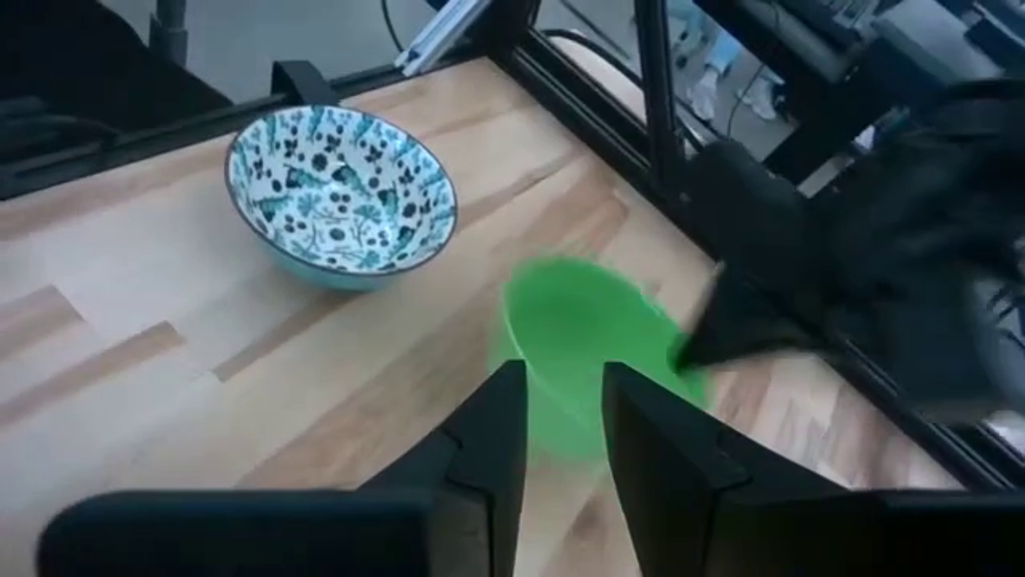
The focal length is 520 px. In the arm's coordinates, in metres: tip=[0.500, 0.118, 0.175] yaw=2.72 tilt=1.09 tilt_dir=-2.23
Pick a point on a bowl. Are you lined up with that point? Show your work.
Bowl: at (341, 189)
Going straight down, the gripper lands at: (371, 557)
Error right in the picture ≈ -0.061 m
Error up in the picture ≈ 0.202 m
Picture right, in the arm's axes = (cos(yaw), sin(yaw)) = (cos(2.72), sin(2.72)) = (-0.912, 0.409)
Picture up, in the arm's axes = (-sin(yaw), cos(yaw)) = (-0.409, -0.912)
Move = error right · picture right + error up · picture up = -0.061 · (-0.912, 0.409) + 0.202 · (-0.409, -0.912) = (-0.027, -0.209) m
New position = tip + move = (0.500, 0.118) + (-0.027, -0.209) = (0.473, -0.091) m
Distance to move = √((-0.027)² + (-0.209)²) = 0.211 m
Lined up (within 0.02 m)? 0.211 ≥ 0.02, so no
